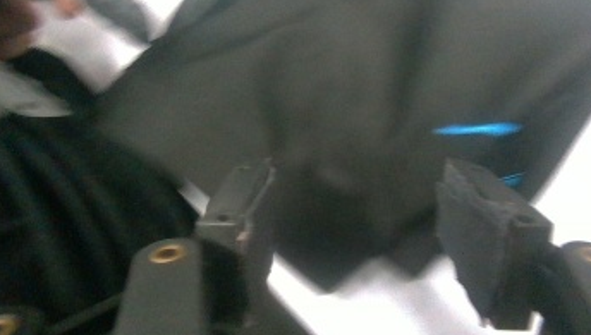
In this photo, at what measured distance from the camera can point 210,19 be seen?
0.227 meters

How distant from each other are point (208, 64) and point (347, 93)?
8.5 cm

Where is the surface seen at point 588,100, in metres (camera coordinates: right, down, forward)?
(0.118, -0.027, 0.142)

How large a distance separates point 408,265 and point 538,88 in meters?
0.088

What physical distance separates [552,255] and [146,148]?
7.60 inches

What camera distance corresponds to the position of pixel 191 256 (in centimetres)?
6.9

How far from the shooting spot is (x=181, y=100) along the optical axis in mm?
211

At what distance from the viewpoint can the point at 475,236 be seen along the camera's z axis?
7.8 centimetres

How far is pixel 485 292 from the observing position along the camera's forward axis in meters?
0.073

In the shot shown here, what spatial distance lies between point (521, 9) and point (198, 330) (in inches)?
7.31

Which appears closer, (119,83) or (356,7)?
(356,7)

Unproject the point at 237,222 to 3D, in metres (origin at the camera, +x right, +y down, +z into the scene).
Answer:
(-0.011, 0.010, 0.072)

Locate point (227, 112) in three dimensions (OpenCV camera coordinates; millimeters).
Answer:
(-35, -29, 197)

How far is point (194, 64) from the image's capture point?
0.217 meters

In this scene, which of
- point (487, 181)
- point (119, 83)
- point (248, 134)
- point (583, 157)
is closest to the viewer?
point (487, 181)

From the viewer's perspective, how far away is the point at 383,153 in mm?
161

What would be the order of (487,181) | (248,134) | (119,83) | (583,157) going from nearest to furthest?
(487,181) < (583,157) < (248,134) < (119,83)

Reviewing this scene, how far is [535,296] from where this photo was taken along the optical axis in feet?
0.220

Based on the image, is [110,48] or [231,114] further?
[110,48]

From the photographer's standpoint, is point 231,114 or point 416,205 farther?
point 231,114

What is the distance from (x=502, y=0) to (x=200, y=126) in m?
0.160

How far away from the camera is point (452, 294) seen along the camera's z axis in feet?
0.437

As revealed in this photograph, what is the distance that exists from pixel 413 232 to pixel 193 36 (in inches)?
6.72
